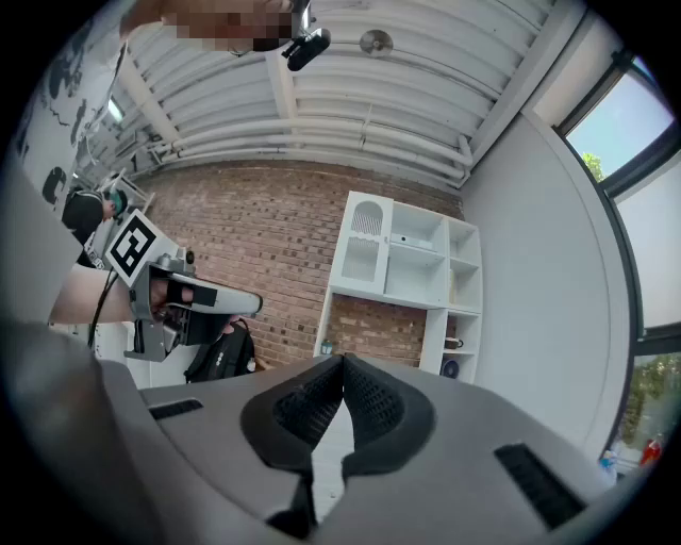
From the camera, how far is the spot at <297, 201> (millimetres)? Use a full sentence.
The spot at <297, 201> sits 1430 mm from the camera.

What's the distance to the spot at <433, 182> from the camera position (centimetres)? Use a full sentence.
In camera coordinates, the spot at <433, 182> has a depth of 152.2 cm.

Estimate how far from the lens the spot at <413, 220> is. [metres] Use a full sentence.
From where the picture was taken, the spot at <413, 220> is about 1.185 m away.

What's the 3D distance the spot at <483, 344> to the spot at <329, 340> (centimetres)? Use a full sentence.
The vector from the spot at <483, 344> to the spot at <329, 340> has a length of 108.8 cm.

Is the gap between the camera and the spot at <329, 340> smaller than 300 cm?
Yes

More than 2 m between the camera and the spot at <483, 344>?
No

